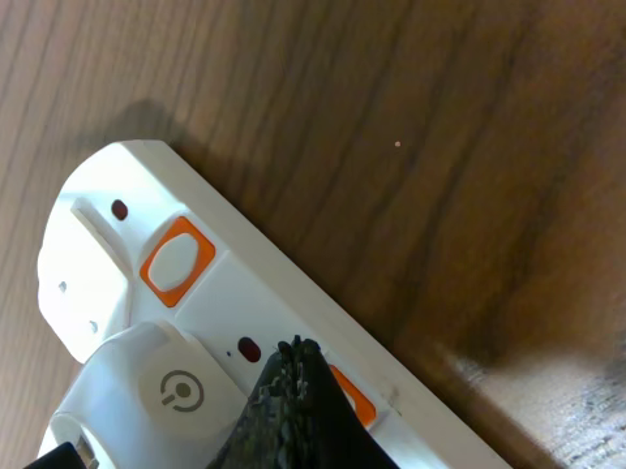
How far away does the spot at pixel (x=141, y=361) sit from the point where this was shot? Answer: It's roughly 3.3in from the lens.
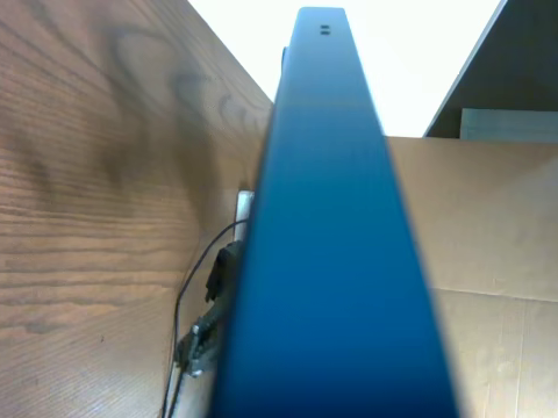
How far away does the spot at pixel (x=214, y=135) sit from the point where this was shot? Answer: It's roughly 22.3in from the lens.
